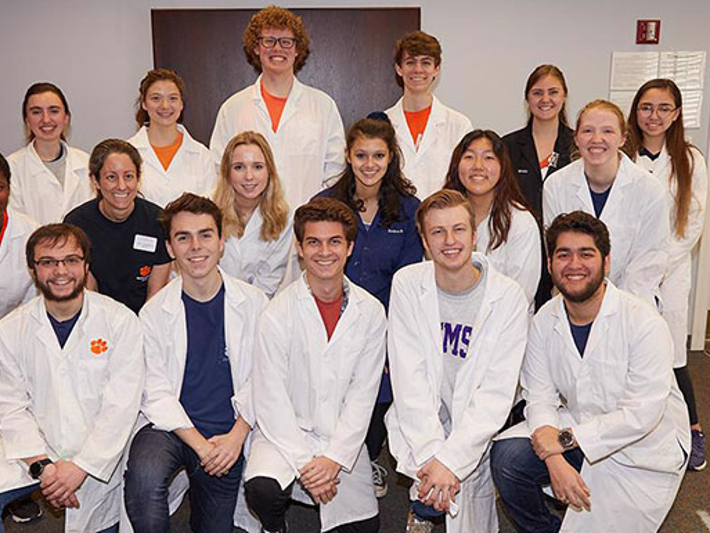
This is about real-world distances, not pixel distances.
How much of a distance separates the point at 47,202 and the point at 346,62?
2.04 meters

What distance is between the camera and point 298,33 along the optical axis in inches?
134

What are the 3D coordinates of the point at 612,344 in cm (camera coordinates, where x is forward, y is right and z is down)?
(244, 86, 26)

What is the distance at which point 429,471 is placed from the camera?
2399mm

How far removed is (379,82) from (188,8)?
126 cm

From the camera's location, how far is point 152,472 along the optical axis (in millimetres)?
2361

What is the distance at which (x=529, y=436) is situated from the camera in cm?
255

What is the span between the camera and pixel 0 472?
2.28 m

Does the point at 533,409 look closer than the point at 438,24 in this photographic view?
Yes

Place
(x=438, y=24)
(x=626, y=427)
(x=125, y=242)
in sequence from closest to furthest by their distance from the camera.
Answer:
(x=626, y=427) → (x=125, y=242) → (x=438, y=24)

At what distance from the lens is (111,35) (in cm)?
439

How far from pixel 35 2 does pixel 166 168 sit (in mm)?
1845

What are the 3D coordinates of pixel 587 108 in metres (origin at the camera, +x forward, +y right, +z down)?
(3.00, 0.95, -0.65)

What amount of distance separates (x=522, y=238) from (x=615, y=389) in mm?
691

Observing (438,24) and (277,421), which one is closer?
(277,421)

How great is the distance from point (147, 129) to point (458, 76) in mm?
2147

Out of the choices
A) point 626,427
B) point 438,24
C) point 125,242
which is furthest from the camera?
point 438,24

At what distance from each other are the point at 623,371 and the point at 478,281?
0.56 metres

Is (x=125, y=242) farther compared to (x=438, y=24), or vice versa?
(x=438, y=24)

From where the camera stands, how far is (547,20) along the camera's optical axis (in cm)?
464

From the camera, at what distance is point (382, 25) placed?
4.43 metres

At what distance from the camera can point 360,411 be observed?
256 centimetres

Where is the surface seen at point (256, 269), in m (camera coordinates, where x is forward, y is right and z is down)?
(3.09, -0.43, 0.01)
